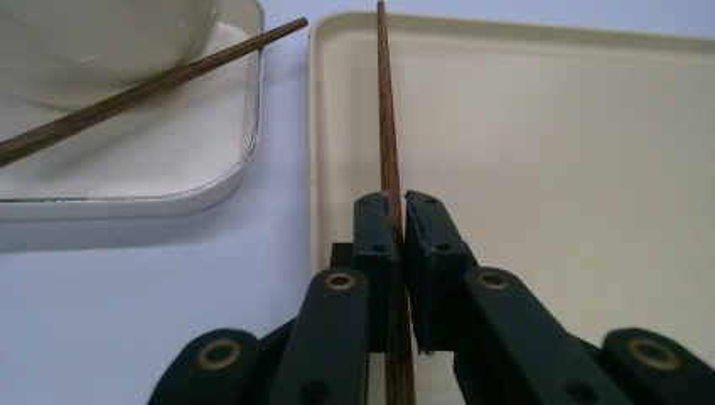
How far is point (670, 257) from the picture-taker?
144 mm

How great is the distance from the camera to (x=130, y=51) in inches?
4.90

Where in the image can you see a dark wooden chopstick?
(387, 127)

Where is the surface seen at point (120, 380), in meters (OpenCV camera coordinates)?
(-0.064, 0.048, 0.098)

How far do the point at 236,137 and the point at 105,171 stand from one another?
0.050 meters

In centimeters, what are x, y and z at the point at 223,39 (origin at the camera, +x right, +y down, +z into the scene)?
(-7.4, -8.9, 19.9)

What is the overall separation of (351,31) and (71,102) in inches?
5.74

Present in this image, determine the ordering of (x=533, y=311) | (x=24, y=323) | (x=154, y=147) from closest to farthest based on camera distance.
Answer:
(x=533, y=311)
(x=24, y=323)
(x=154, y=147)

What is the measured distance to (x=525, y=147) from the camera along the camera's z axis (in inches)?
6.87

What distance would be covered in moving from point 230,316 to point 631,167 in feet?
0.624

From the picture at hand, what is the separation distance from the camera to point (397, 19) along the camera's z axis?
222mm

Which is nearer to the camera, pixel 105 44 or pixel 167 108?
pixel 105 44

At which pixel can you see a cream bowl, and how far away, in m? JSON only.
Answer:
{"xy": [102, 29], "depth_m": 0.113}

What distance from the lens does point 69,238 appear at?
0.120 metres

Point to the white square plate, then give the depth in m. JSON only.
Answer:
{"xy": [169, 164], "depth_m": 0.142}

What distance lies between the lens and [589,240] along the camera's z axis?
0.475 feet

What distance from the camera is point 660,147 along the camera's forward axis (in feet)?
0.619

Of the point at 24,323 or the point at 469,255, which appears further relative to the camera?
the point at 24,323

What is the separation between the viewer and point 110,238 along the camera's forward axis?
12.2 cm

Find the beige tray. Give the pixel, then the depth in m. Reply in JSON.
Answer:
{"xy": [548, 161], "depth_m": 0.171}

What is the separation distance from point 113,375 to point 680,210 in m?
0.224
